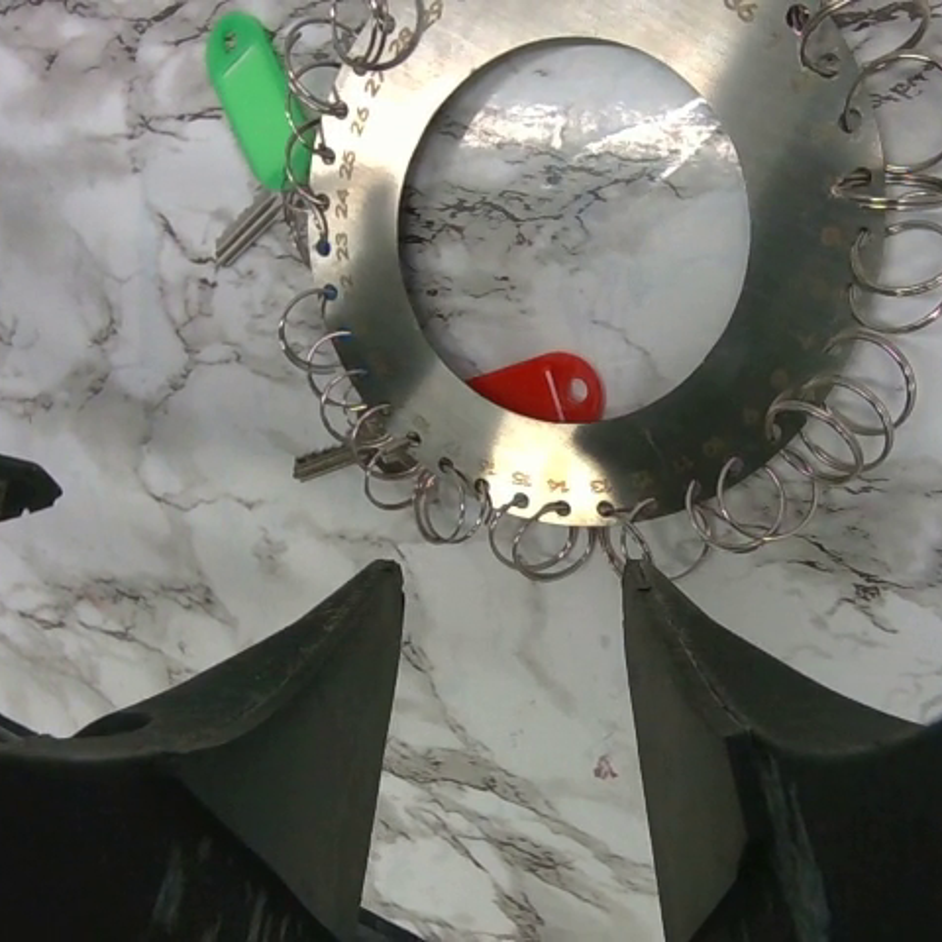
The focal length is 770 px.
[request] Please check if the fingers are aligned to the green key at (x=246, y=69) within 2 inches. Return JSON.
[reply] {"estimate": false}
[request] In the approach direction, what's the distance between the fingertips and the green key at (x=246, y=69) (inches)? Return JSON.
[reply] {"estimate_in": 5.3}
